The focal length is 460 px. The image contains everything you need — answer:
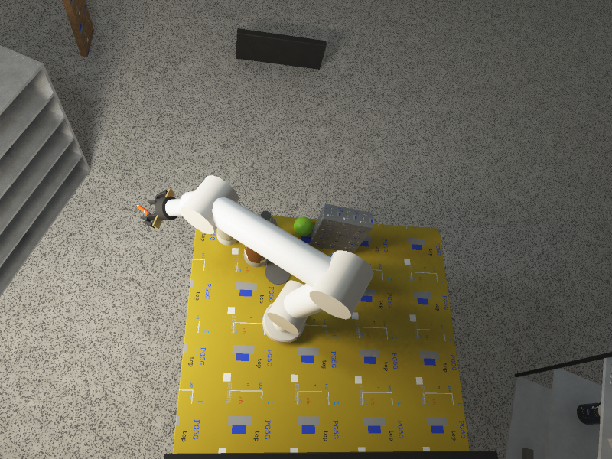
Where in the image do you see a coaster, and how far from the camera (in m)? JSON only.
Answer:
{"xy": [276, 274], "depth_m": 1.576}

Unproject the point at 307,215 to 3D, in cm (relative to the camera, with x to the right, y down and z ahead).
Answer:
(1.0, -7.8, 255.3)

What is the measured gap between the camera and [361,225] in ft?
4.80

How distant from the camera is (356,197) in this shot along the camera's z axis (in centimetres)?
265.7

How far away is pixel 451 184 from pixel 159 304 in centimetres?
180.6

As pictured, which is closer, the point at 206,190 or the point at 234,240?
the point at 206,190

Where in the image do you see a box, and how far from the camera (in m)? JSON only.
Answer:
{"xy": [341, 228], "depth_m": 1.494}

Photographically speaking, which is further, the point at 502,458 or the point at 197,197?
the point at 502,458

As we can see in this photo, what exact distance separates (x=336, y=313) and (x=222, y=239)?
65.0cm

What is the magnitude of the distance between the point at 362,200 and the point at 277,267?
118.8 cm

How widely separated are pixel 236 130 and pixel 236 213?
5.477ft

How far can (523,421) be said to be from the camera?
2.28 metres

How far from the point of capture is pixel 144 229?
2351 millimetres

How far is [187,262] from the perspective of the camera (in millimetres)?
2319

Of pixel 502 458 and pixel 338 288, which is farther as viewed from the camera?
pixel 502 458

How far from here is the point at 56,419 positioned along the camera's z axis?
1.94 m

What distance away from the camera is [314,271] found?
3.373 ft

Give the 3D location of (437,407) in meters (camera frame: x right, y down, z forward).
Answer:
(0.421, 0.571, 1.493)

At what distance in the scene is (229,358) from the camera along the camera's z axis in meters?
1.44
